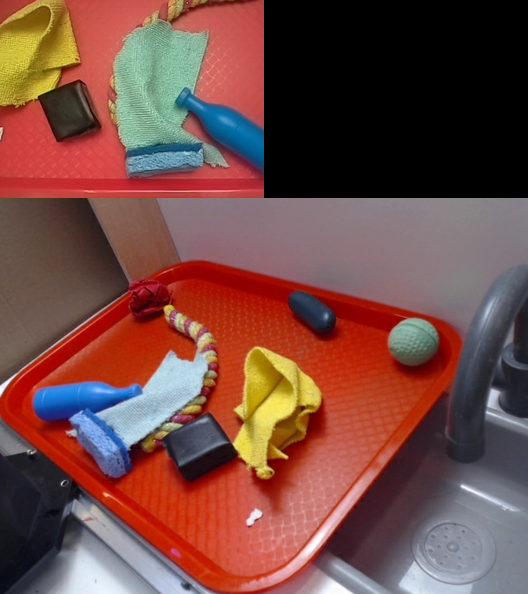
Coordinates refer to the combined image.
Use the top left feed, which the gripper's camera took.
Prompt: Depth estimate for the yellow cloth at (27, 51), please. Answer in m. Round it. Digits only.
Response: 0.30

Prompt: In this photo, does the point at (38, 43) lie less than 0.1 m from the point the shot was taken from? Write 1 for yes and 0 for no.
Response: 0

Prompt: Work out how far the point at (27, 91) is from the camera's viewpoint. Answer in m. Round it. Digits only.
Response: 0.31

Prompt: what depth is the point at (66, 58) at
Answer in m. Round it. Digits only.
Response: 0.31

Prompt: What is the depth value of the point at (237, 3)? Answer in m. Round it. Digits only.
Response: 0.31

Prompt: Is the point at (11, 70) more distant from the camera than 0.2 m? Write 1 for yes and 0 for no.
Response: 1

